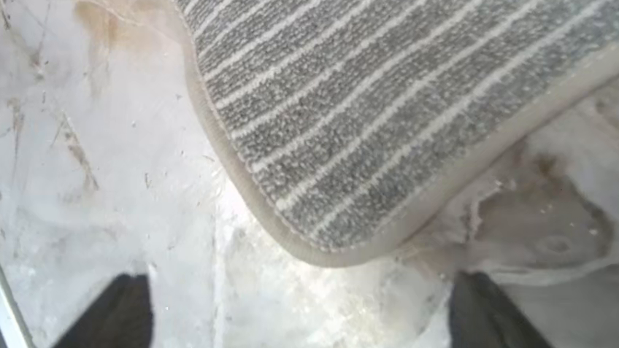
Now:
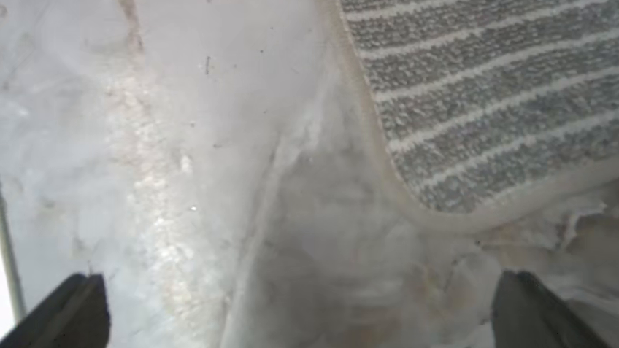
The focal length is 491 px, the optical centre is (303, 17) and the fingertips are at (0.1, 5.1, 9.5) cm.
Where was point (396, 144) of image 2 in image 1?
[282, 204]
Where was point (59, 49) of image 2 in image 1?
[43, 210]
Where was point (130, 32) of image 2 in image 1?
[86, 175]
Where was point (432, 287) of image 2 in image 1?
[368, 313]
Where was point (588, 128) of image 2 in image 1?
[450, 121]
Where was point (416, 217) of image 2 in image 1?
[325, 259]
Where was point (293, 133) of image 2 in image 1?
[223, 215]
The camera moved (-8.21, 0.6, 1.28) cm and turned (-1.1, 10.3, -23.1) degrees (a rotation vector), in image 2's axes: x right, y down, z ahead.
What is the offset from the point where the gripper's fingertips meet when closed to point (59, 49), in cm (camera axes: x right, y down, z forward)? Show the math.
Match in image 1: (43, 210)
Lens distortion: small
Without the rotation = (43, 210) rotated by (1.1, -10.3, 23.1) degrees = (-143, 74)
Parallax in x = -143 - 59 = -202 px
Pixels from centre = -143 - 303 = -446 px
Depth = (focal length * move right - pixels from centre * move ahead) / parallax = (491 * (-8.21) - (-446) * 1.28) / (-202) = (-4031.11 - (-570.88)) / (-202) = -3460.23 / (-202) = 17.1 cm
Right of the camera = (x - centre x) * depth / focal length = (59 - 303) * 17.1 / 491 = -8.5 cm
Down from the camera = (y - centre y) * depth / focal length = (49 - 17) * 17.1 / 491 = 1.1 cm
Offset = (right, down, depth) - fingertips = (-8.5, 1.1, 17.1) - (0.1, 5.1, 9.5) = (-8.6, -4.0, 7.6) cm
Would closing now pinch that exact spot? no
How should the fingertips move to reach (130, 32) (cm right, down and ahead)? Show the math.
Match in image 1: (86, 175)
Lens distortion: small
Without the rotation = (86, 175) rotated by (1.1, -10.3, 23.1) degrees = (-77, 55)
Parallax in x = -77 - 130 = -207 px
Pixels from centre = -77 - 303 = -380 px
Depth = (focal length * move right - pixels from centre * move ahead) / parallax = (491 * (-8.21) - (-380) * 1.28) / (-207) = (-4031.11 - (-486.4)) / (-207) = -3544.71 / (-207) = 17.1 cm
Right of the camera = (x - centre x) * depth / focal length = (130 - 303) * 17.1 / 491 = -6.0 cm
Down from the camera = (y - centre y) * depth / focal length = (32 - 17) * 17.1 / 491 = 0.5 cm
Offset = (right, down, depth) - fingertips = (-6.0, 0.5, 17.1) - (0.1, 5.1, 9.5) = (-6.1, -4.6, 7.6) cm
Would closing now pinch that exact spot? no
